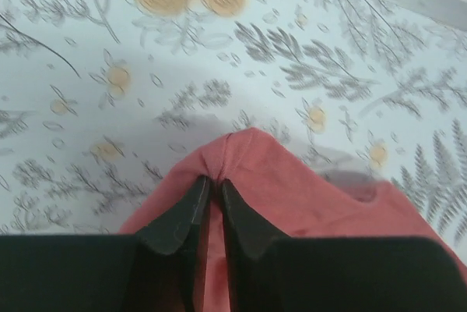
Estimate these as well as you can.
Estimate how far the dusty rose t-shirt at pixel (375, 209) sits to the left or right of the gripper tips.
a) left by 5 inches
b) right by 5 inches
Answer: b)
